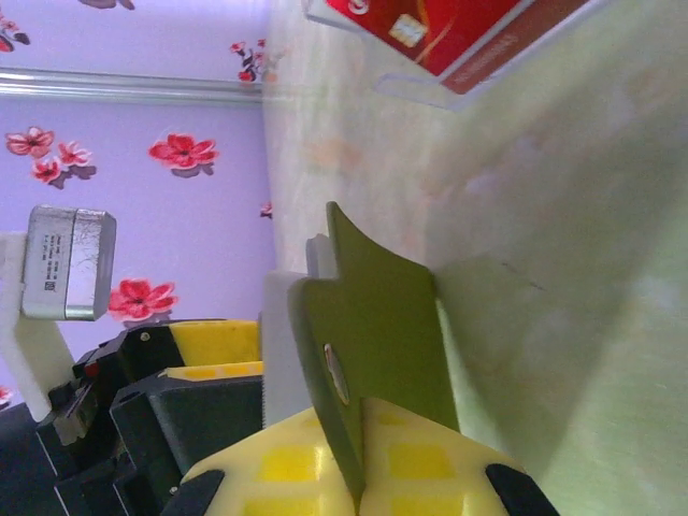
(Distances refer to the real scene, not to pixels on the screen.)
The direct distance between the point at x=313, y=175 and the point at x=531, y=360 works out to 289 mm.
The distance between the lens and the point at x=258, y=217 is 763 mm.
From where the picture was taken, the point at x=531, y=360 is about 120 mm away.
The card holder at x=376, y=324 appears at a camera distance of 128 mm.
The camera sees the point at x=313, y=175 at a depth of 376 mm.
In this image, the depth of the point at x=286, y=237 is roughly 549 mm.
